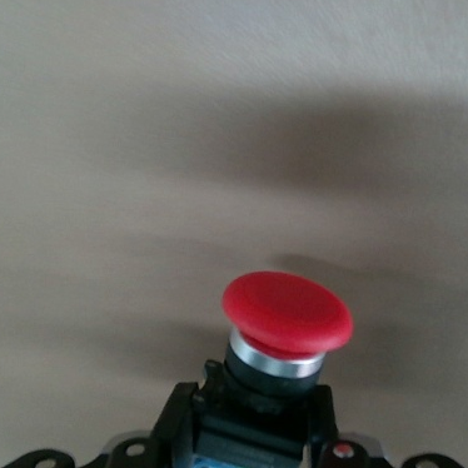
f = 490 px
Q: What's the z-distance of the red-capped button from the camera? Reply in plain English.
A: Estimated at 5 inches.
